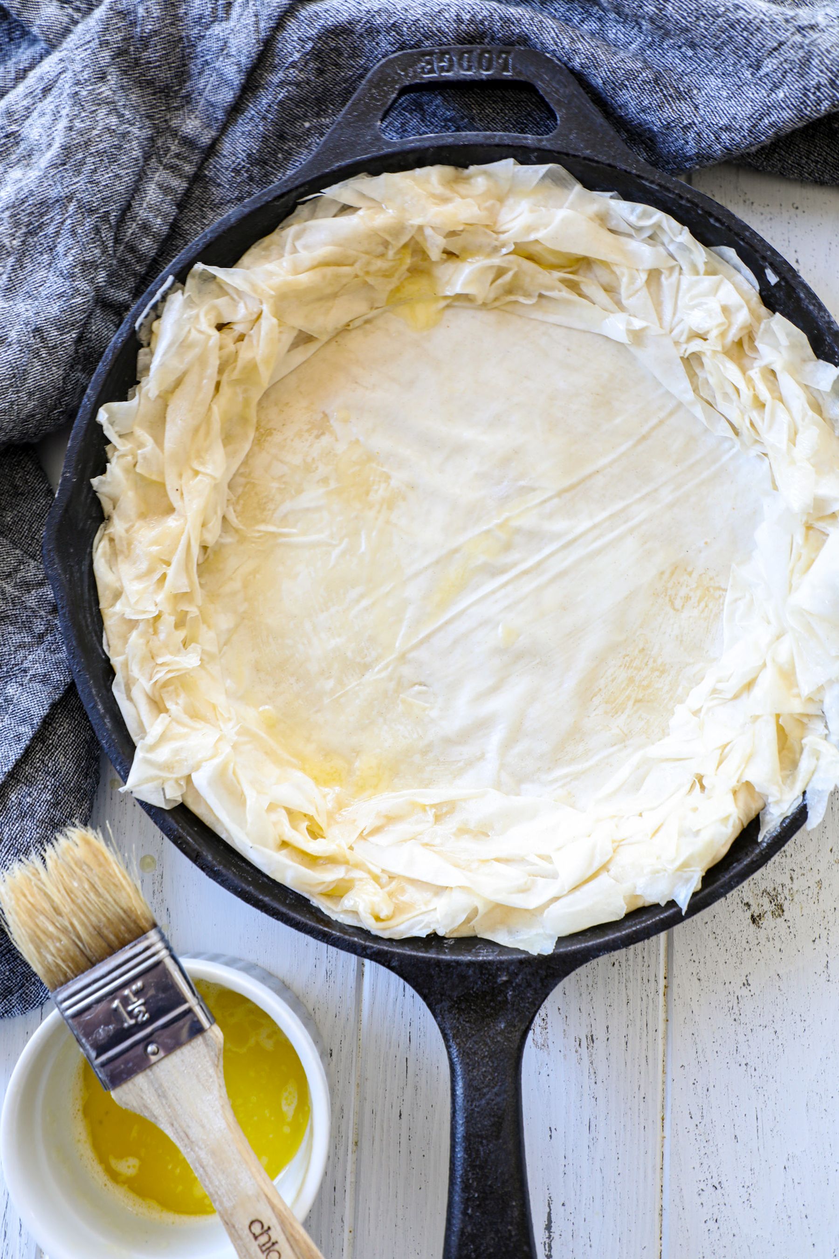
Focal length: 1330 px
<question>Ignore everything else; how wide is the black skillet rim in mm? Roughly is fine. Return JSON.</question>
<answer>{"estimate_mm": 253}</answer>
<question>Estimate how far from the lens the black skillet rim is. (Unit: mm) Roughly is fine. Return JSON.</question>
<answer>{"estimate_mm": 412}</answer>
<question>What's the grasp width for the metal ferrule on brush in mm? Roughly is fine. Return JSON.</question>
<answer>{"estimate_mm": 37}</answer>
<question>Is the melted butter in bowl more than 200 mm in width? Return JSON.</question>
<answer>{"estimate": false}</answer>
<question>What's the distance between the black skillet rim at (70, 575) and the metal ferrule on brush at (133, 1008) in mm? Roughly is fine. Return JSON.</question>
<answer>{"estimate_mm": 132}</answer>
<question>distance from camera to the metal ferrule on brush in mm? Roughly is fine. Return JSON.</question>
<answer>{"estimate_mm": 380}</answer>
